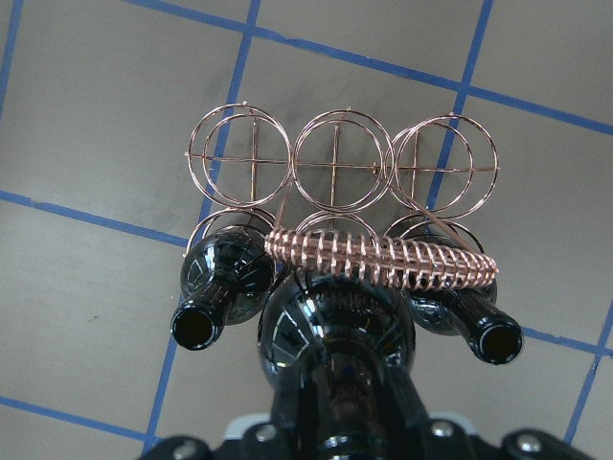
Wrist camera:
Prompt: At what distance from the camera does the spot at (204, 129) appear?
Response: 48.0 cm

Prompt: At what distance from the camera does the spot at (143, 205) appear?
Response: 48.9 cm

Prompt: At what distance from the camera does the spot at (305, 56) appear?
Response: 47.0 cm

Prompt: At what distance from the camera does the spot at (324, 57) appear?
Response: 47.0 cm

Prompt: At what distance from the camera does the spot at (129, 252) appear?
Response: 49.6 cm

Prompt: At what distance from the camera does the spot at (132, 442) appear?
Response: 52.3 cm

